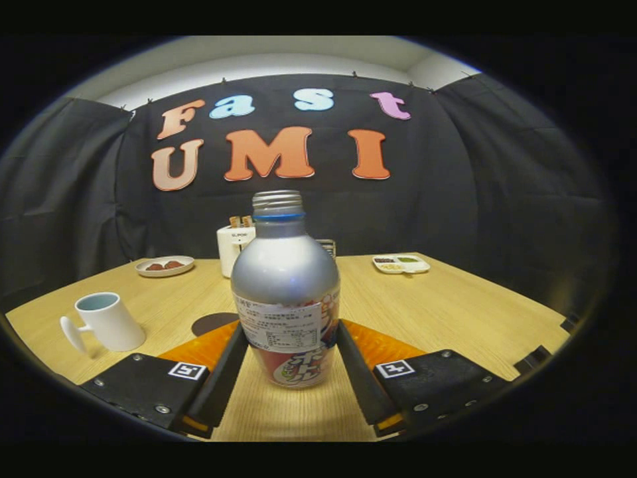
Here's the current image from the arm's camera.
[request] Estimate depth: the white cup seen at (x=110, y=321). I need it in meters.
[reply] Roughly 0.139 m
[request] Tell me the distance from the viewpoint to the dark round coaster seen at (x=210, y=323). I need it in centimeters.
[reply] Roughly 27.7 cm
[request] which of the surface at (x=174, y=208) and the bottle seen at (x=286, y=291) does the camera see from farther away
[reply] The surface at (x=174, y=208)
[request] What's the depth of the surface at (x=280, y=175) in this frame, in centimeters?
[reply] Roughly 87.2 cm
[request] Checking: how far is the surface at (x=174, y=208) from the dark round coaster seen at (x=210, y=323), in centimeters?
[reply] Roughly 83.1 cm
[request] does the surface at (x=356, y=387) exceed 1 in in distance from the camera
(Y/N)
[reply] Y
